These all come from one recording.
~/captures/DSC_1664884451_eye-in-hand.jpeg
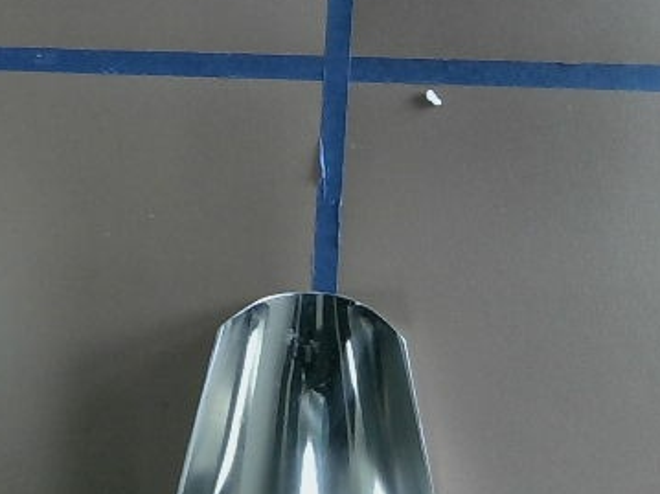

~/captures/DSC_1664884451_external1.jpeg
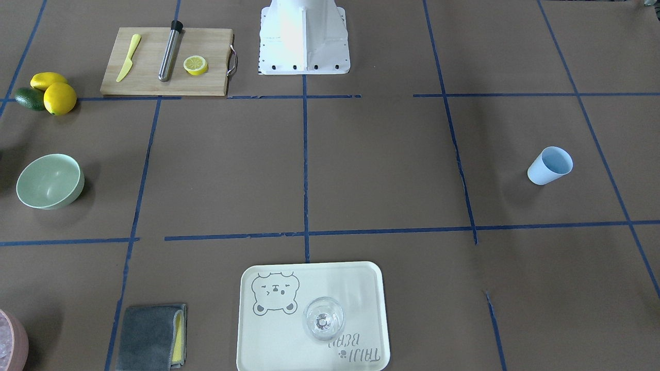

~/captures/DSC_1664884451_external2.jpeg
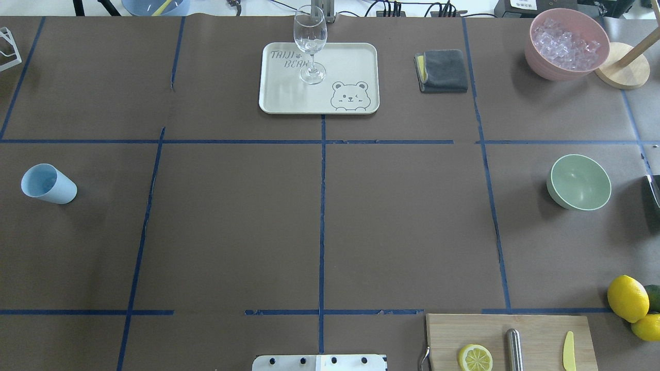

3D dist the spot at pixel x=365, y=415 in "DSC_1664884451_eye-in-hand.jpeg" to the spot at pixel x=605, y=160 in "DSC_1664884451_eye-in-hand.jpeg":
0.134 meters
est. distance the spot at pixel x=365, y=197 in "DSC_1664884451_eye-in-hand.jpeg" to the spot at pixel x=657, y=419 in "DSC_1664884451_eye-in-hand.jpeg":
0.139 meters
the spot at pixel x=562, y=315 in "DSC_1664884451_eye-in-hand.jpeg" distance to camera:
0.336 meters
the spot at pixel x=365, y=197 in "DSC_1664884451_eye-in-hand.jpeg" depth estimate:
0.338 meters
